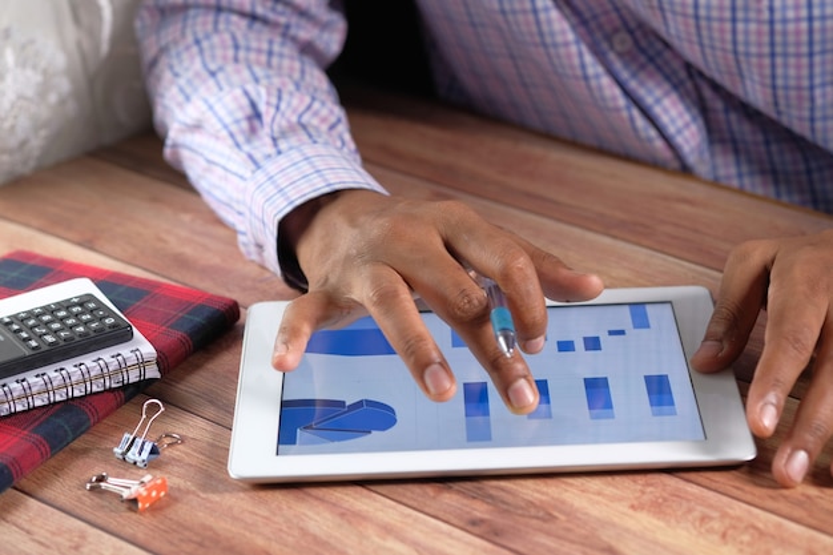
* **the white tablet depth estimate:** 80.7cm.
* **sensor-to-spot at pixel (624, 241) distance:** 99.4cm.
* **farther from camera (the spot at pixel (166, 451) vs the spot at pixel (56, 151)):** The spot at pixel (56, 151).
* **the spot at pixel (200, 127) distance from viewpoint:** 106.7cm.
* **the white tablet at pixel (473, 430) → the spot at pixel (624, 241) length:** 22.9cm.
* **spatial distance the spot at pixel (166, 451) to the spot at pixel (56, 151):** 36.5cm.
